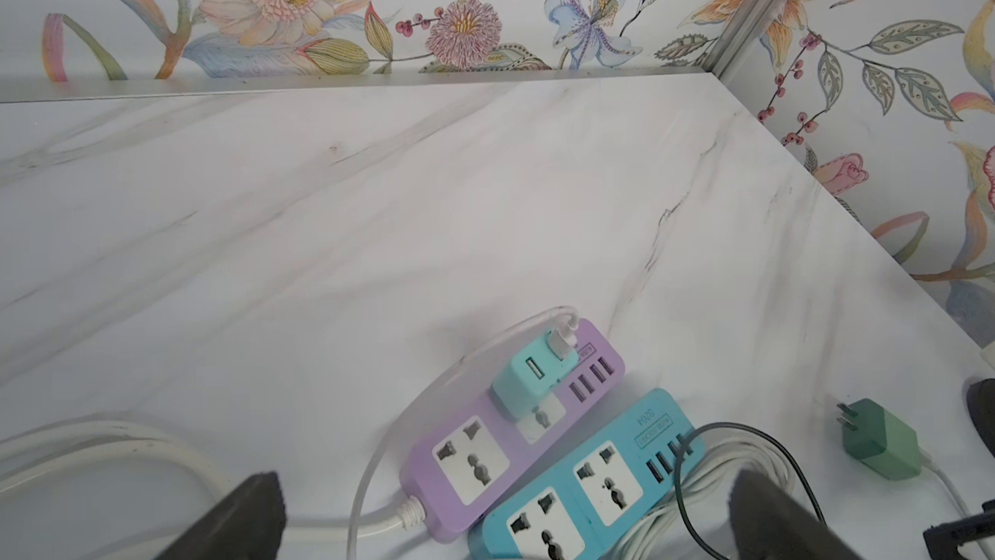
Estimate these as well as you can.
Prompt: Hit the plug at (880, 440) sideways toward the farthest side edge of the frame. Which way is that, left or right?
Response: left

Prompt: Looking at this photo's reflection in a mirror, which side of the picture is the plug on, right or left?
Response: left

